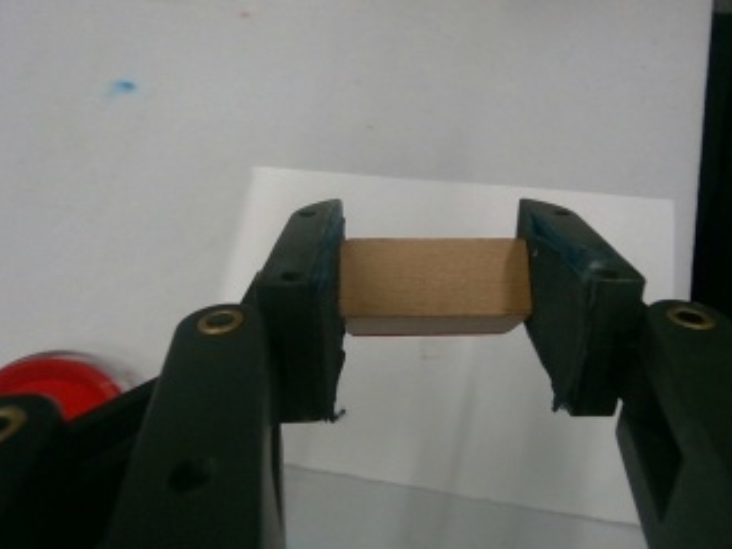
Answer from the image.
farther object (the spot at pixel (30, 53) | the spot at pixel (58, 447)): The spot at pixel (30, 53)
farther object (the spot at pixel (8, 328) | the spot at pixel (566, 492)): The spot at pixel (8, 328)
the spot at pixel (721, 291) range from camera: 146 mm
